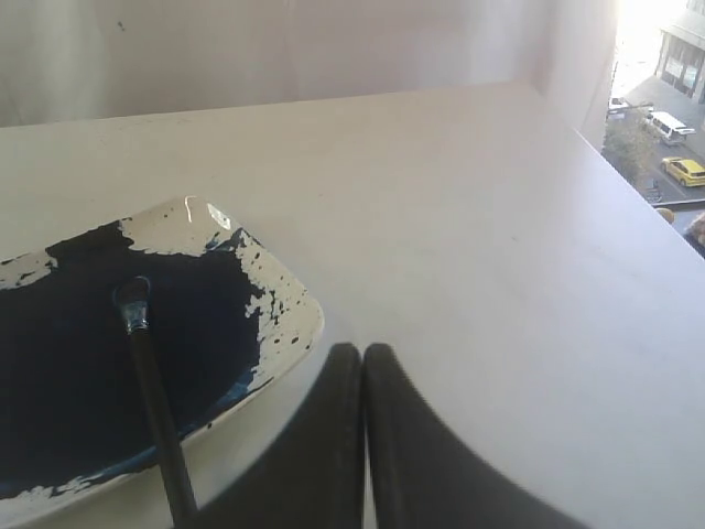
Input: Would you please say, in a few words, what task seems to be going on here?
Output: Painting with a brush
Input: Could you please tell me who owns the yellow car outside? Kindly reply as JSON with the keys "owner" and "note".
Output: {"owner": null, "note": "The photo doesn't show who owns the yellow car."}
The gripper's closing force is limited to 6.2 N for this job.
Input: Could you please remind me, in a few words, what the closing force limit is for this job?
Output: 6.2 N
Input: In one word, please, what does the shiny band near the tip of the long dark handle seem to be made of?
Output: Metal
Input: How far should I advance the hand so its fingertips are level with the brush @ <149, 380>? Roughly is fine.
Output: The remaining forward travel before the fingers are even with the brush @ <149, 380> is 0.18 meters.
Input: how far left or right do the fingers have to go to be in line with the dish @ <295, 314>
Roughly is fine.
Output: Centering the tool tip on the dish @ <295, 314> calls for a sideways translation of 0.04 meters to the left.
Input: how far is the dish @ <295, 314> in front of gripper along the direction its pointing
Roughly is fine.
Output: The fingertips would draw level with the dish @ <295, 314> after a forward move of 0.21 meters.
